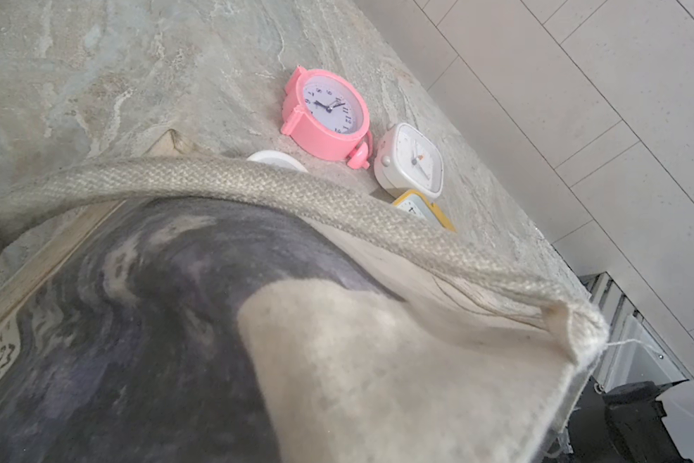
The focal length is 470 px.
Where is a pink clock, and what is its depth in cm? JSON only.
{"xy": [325, 118], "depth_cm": 57.0}
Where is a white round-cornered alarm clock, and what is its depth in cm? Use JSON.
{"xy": [409, 168], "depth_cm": 59.2}
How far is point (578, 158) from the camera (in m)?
0.723
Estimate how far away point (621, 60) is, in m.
0.642
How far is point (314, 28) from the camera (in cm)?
68.9
